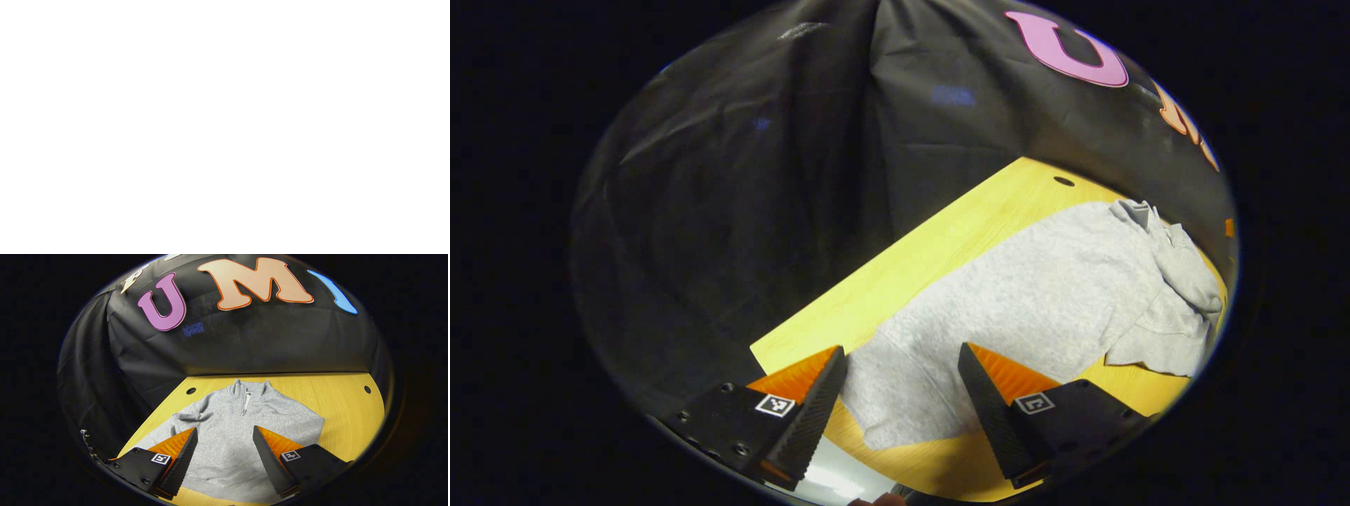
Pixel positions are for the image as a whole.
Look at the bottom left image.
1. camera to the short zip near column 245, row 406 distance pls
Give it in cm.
38.8 cm
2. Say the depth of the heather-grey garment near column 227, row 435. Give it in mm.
285 mm
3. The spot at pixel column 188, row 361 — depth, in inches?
22.5 in
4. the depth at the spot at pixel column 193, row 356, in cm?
53.9 cm
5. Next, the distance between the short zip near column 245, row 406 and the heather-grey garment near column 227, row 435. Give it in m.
0.143 m
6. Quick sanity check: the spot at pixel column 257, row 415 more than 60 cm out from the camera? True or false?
false
